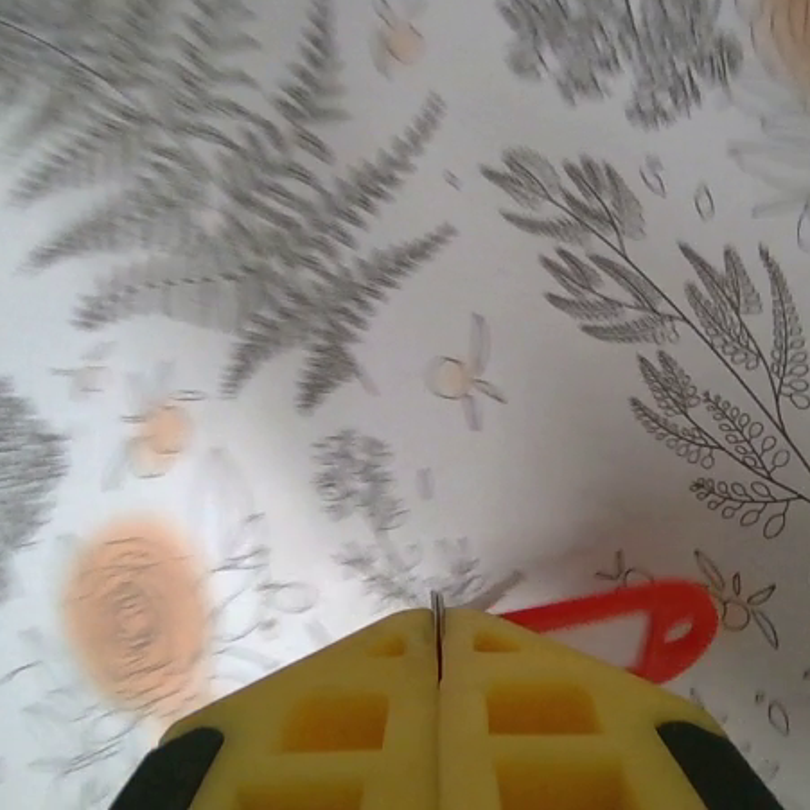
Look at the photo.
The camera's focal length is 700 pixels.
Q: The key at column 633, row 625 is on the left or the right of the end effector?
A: Right.
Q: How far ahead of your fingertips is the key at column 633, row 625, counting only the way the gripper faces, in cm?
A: 2.6 cm.
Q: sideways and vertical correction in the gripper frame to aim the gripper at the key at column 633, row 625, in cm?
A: Right 3.6 cm / down 2.2 cm.
